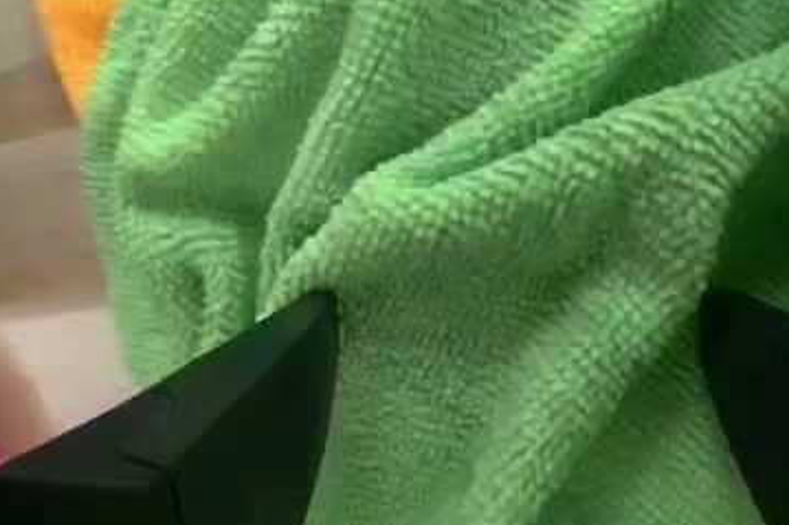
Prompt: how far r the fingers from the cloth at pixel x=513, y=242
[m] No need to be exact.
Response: 0.02 m

